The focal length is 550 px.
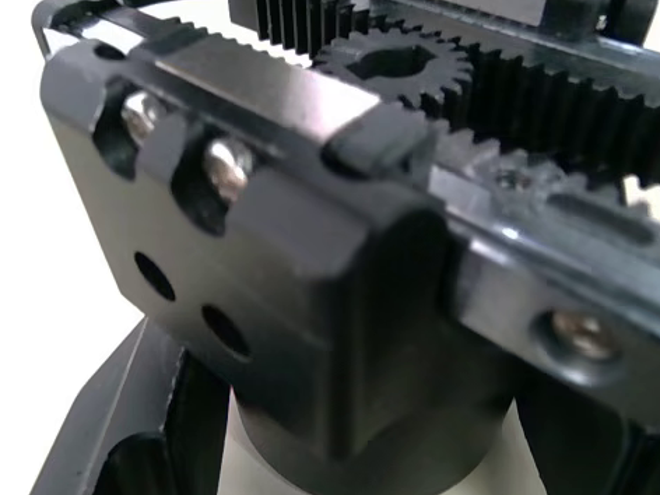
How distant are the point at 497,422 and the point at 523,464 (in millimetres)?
21

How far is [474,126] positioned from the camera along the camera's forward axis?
6.1cm

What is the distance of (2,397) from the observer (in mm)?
96

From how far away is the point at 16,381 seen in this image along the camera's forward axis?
98mm

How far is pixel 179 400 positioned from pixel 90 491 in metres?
0.013

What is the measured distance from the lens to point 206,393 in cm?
6.9

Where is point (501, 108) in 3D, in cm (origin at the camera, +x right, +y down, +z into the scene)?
(1.8, -1.5, 5.9)

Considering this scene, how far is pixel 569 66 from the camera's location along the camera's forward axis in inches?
2.13

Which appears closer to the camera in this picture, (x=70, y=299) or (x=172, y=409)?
(x=172, y=409)

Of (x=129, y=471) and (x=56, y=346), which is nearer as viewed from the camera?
(x=129, y=471)

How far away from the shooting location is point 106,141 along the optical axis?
4.9 centimetres

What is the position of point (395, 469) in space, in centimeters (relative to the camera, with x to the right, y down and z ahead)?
(0.8, 2.9, 7.2)

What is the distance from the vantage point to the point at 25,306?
0.359 feet

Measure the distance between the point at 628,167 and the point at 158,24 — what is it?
48 mm

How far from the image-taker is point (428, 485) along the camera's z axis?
0.079 m

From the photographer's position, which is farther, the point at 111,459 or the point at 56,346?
the point at 56,346

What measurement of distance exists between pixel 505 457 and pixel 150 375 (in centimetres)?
6.1

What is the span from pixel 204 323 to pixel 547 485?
0.053 m

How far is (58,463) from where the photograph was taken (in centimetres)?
5.5

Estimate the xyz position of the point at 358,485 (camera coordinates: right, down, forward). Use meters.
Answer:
(0.004, 0.032, 0.073)

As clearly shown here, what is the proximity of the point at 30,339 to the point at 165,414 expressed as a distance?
0.198ft
